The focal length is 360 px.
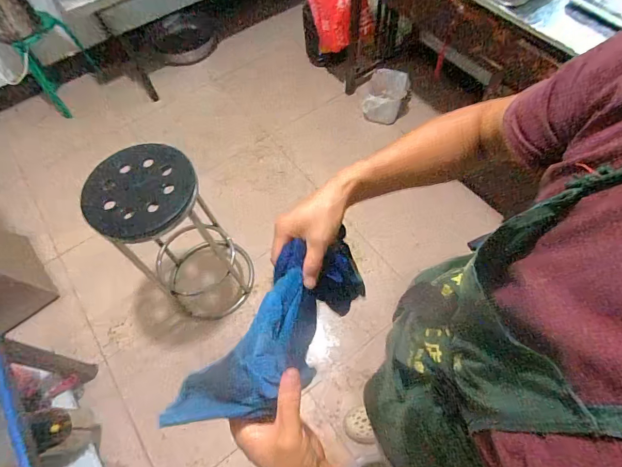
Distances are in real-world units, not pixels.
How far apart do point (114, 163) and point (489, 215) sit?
1.420 metres

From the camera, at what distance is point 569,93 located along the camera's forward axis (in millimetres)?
1160

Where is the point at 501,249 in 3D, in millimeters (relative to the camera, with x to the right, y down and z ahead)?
(172, 15, 324)

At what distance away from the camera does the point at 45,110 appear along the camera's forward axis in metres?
2.143

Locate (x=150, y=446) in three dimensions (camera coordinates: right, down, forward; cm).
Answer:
(-57.6, 76.8, 131.7)

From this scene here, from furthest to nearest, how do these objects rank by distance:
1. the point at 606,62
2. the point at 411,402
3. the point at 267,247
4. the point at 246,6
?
the point at 246,6, the point at 267,247, the point at 606,62, the point at 411,402

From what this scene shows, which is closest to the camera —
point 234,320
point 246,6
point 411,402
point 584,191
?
point 584,191

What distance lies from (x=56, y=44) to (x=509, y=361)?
2.506 m

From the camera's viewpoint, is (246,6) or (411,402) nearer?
(411,402)

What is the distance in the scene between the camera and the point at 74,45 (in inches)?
79.60

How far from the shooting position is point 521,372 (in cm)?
28.1

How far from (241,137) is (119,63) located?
0.943 metres

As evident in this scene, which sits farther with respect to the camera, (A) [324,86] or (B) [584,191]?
(A) [324,86]

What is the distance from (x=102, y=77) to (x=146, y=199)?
4.978 ft

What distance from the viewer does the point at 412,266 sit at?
5.126ft

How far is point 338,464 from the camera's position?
49.12 inches

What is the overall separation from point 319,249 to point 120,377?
1313 mm

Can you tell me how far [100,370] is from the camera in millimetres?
1385

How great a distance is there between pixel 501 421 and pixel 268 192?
5.167ft

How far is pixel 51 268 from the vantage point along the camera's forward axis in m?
1.625

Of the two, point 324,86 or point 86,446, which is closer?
point 86,446

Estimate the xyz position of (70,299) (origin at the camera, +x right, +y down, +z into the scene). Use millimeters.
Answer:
(-963, 264, 1472)

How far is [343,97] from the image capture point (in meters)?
1.994
